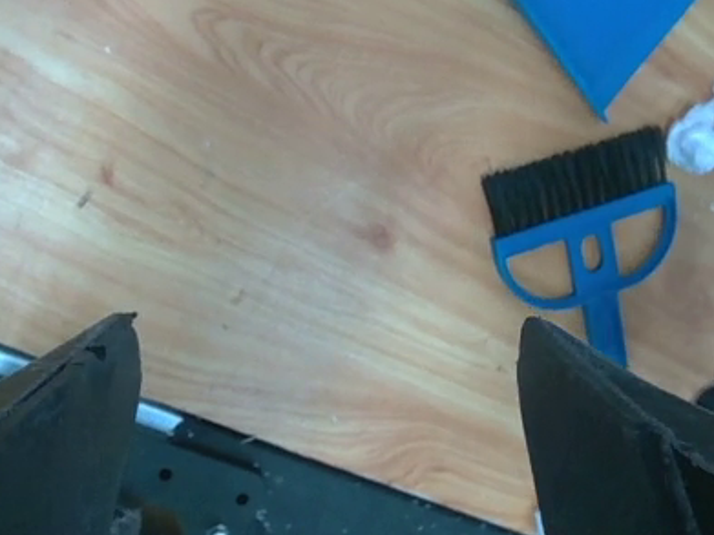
distance from the surface at [247, 83] to the surface at [559, 59] is roughly 15 centimeters
In this image, the depth of the surface at [559, 59] is roughly 38 centimeters.
The estimated depth of the surface at [439, 126] from the camera is 38 centimeters.
